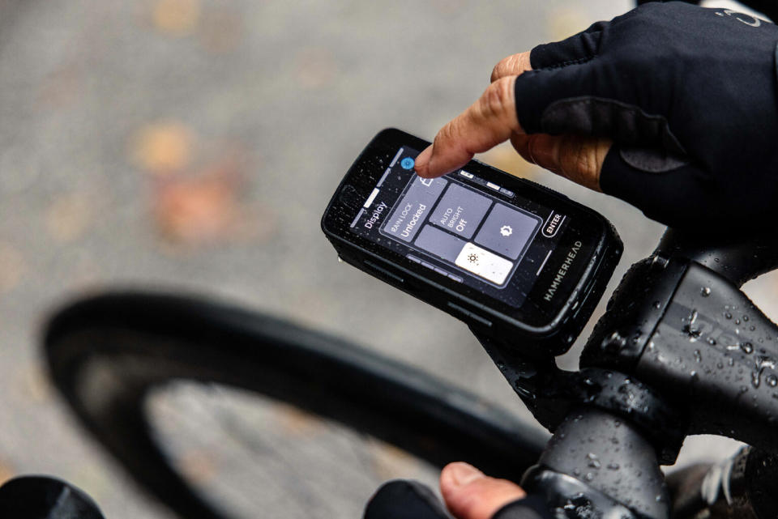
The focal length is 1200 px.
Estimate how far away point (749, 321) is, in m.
0.359
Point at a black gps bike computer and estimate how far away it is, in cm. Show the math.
Location: (475, 243)
Opposite edges: (339, 189), (601, 294)
Size in the image = sqrt((601 - 339)^2 + (294 - 189)^2) = 282 px
Actual size ≈ 9.6 cm
Depth = focal length * actual size / size in the image = 1200 * 9.6 / 282 = 40.9 cm
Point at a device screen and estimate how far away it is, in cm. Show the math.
Location: (463, 228)
Opposite edges: (368, 196), (566, 269)
Size in the image = sqrt((566 - 368)^2 + (269 - 196)^2) = 211 px
Actual size ≈ 7.2 cm
Depth = focal length * actual size / size in the image = 1200 * 7.2 / 211 = 40.9 cm
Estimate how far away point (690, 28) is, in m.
0.390
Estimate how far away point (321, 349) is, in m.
0.533
